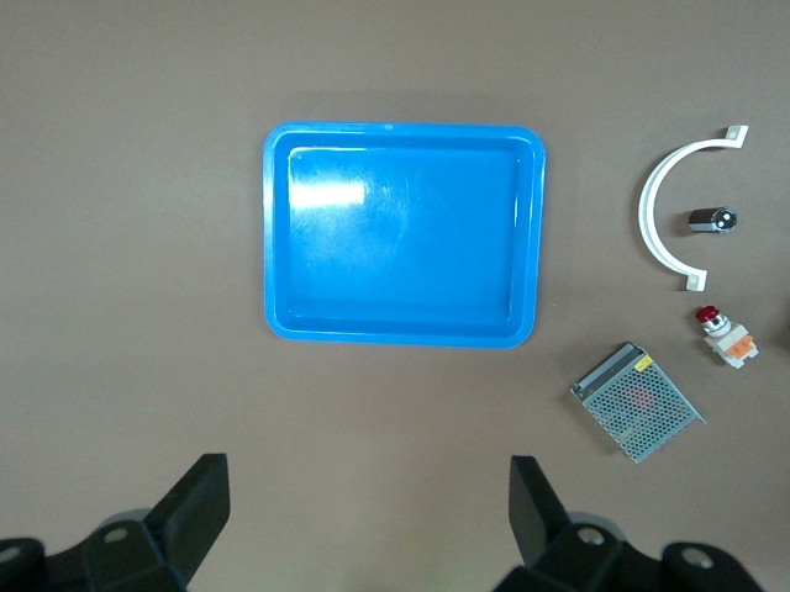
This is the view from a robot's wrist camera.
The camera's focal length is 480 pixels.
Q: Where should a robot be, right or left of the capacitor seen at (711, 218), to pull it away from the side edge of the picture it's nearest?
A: left
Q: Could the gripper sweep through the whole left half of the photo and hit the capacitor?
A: no
